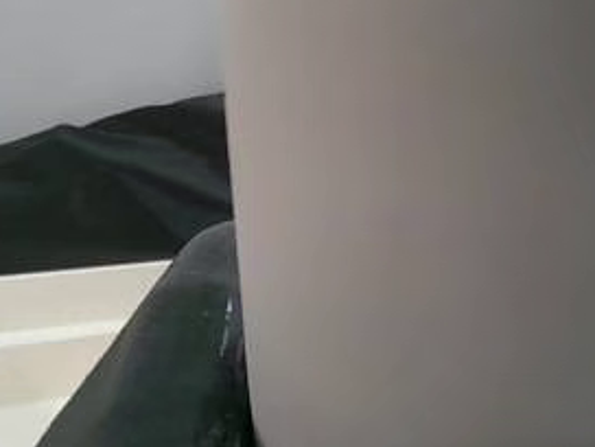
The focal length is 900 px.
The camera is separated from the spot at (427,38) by 4.6 centimeters.
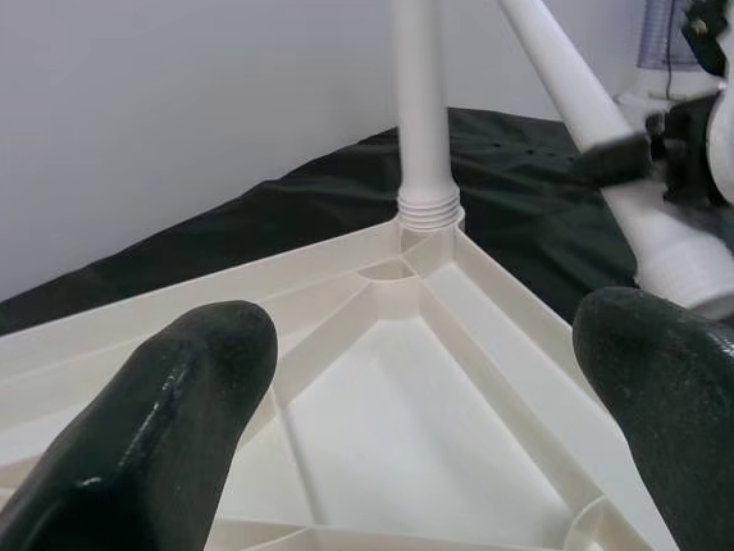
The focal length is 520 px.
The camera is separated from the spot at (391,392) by 30.7 centimeters.
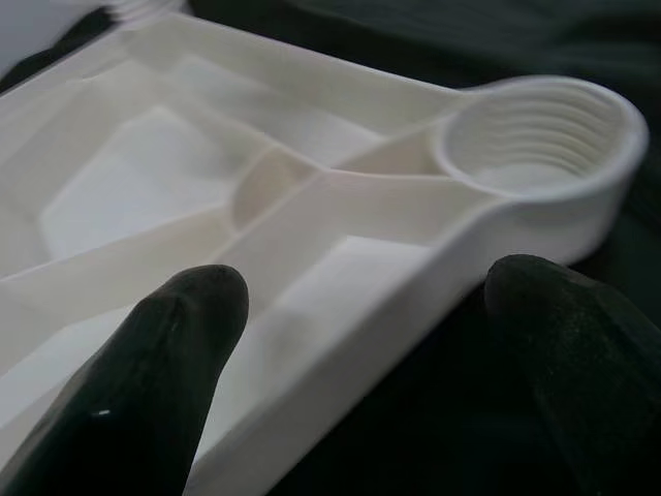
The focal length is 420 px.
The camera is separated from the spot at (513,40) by 21.3 centimeters.
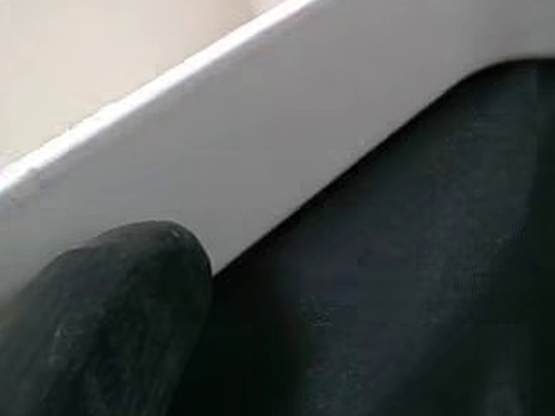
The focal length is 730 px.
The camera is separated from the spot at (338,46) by 10.2 centimeters.
